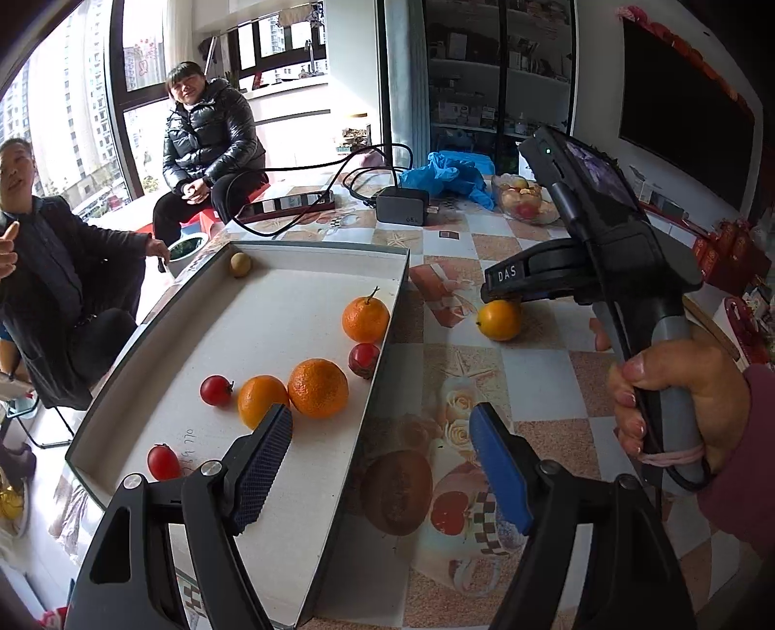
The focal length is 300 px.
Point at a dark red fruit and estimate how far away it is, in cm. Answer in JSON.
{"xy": [364, 359], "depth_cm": 19.7}
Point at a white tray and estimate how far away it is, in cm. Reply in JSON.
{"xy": [271, 310], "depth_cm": 26.2}
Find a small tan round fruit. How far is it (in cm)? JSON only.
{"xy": [240, 264], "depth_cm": 29.3}
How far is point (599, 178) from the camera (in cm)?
11.5
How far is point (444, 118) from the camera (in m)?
1.45
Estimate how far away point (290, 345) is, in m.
0.23
